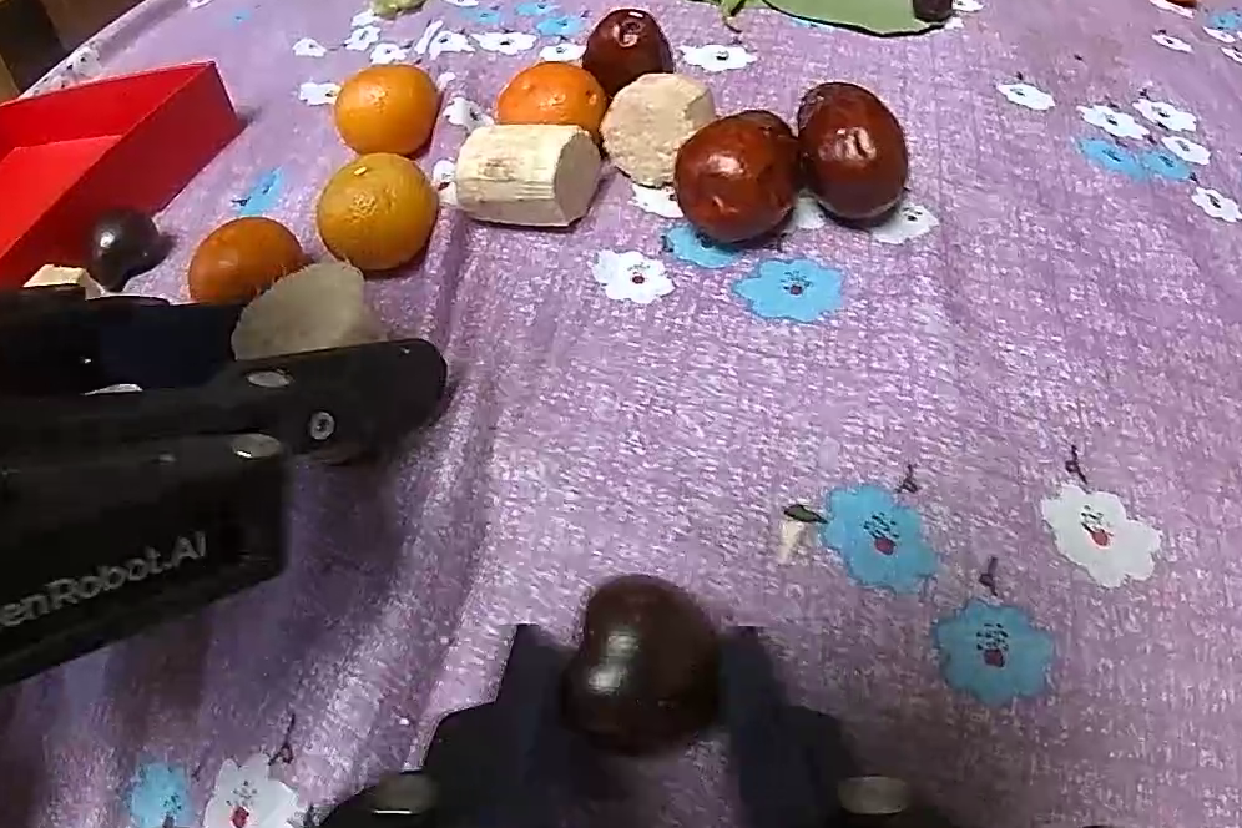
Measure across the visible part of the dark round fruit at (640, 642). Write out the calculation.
Real span ~ 2.8 cm
Edge pixels: (640, 576), (640, 752)
Apparent span = 752 - 576 = 176 px
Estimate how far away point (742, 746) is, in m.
0.090
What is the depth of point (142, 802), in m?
0.117
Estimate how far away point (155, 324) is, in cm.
13.7
